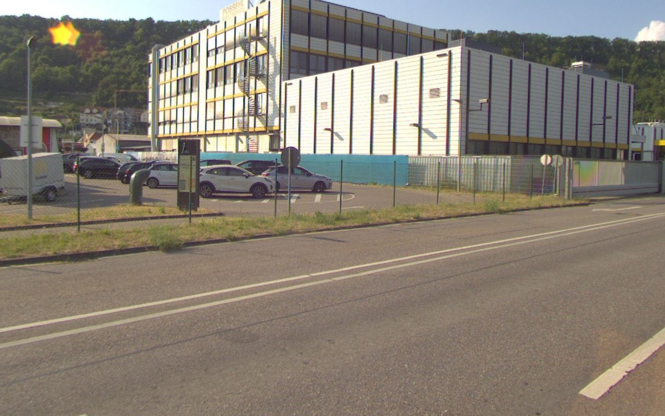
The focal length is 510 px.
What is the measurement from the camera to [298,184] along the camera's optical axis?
2762 centimetres

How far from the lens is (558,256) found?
9.29 m

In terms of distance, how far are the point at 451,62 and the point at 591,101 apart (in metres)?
17.6

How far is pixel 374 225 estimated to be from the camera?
43.1 feet

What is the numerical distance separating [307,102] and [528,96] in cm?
1895

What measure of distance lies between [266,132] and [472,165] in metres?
29.6

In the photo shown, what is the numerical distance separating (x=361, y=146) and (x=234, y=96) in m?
22.8

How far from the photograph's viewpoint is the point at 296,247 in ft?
30.9

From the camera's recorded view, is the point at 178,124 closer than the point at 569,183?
No

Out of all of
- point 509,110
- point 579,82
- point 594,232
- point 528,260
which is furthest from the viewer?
point 579,82

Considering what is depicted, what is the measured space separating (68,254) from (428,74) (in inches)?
1277

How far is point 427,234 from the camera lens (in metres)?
11.8

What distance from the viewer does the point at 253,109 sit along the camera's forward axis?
5321 centimetres

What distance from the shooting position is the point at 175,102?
72.8 m

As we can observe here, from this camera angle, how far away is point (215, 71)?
6232 cm

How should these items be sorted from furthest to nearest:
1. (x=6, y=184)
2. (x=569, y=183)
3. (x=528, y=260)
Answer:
(x=569, y=183), (x=6, y=184), (x=528, y=260)

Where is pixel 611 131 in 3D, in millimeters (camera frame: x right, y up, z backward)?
(25076, 6759, -48422)

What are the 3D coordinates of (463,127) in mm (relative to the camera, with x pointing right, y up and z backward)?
(7190, 4293, -28881)

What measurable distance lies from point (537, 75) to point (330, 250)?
36271 millimetres

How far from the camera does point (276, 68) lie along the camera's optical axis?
51.6m

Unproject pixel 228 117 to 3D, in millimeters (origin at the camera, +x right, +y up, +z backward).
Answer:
(-12684, 10525, -60336)

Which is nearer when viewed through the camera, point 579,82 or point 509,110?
point 509,110

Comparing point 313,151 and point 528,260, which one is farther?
point 313,151
